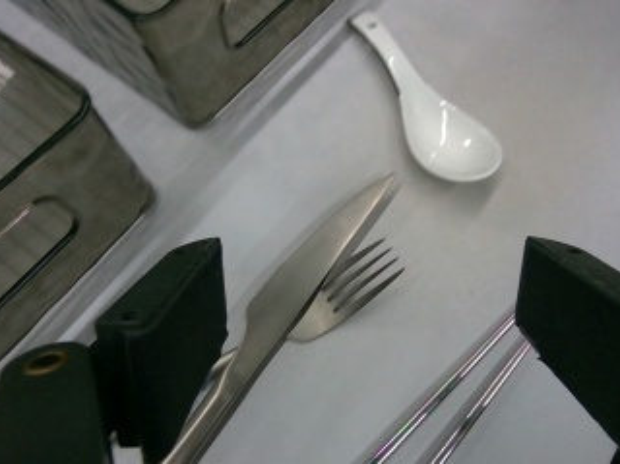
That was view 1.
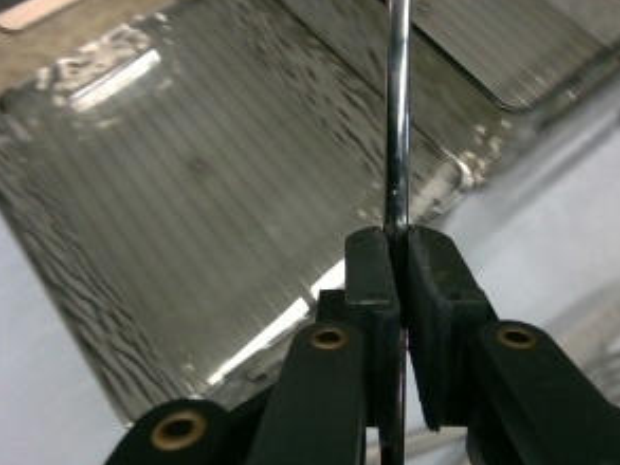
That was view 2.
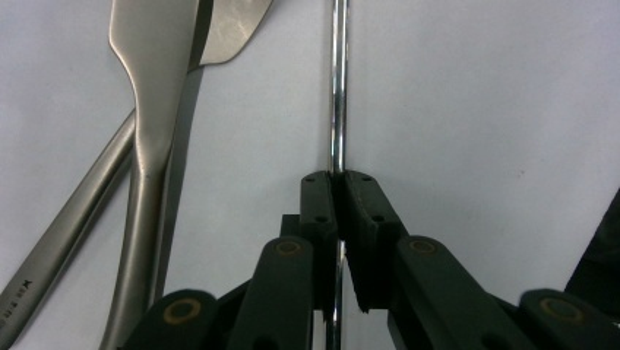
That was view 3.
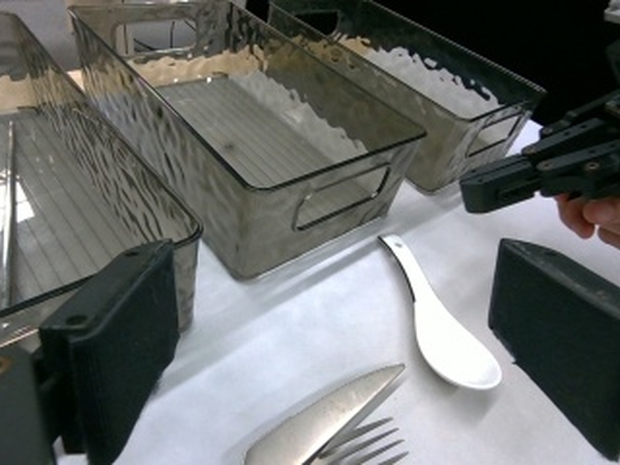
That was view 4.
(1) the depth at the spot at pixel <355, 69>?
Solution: 385 mm
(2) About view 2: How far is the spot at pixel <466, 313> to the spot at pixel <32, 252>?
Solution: 175 mm
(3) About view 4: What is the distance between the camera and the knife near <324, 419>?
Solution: 210 mm
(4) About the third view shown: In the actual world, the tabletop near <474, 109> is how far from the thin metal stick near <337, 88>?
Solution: 45 mm
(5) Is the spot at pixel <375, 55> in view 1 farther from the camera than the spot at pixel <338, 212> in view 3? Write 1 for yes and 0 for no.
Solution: 1
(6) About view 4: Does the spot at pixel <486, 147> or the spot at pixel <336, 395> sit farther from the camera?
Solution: the spot at pixel <486, 147>
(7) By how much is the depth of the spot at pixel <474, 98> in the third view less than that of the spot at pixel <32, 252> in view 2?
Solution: 86 mm
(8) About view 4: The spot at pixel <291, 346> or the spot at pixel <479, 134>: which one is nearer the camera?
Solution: the spot at pixel <291, 346>
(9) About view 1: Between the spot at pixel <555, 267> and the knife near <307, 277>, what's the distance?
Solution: 132 mm
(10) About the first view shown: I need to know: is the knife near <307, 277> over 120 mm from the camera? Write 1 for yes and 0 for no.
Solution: 1
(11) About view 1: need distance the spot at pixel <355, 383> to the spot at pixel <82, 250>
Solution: 134 mm
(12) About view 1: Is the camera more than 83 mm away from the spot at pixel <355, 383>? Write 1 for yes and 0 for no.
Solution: 1
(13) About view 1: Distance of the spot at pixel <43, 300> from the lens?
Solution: 189 mm
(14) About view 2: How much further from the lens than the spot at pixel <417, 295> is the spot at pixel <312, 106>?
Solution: 198 mm
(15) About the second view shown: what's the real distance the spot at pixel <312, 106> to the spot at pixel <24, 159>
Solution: 170 mm
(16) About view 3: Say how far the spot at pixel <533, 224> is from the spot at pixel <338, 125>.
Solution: 78 mm
